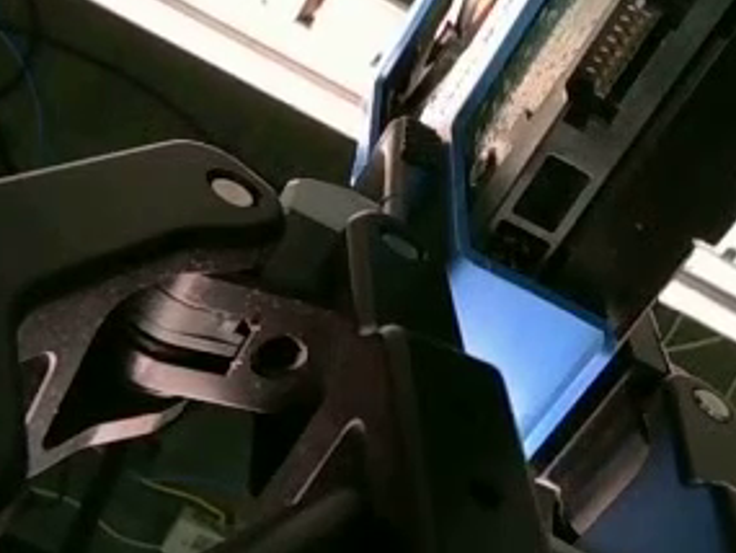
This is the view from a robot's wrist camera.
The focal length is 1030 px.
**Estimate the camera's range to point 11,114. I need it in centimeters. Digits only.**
141.6

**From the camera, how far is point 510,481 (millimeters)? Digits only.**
86

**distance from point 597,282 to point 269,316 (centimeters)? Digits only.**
4.9

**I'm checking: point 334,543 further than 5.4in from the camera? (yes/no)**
No

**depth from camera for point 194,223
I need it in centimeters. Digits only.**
10.3

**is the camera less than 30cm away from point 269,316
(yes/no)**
Yes

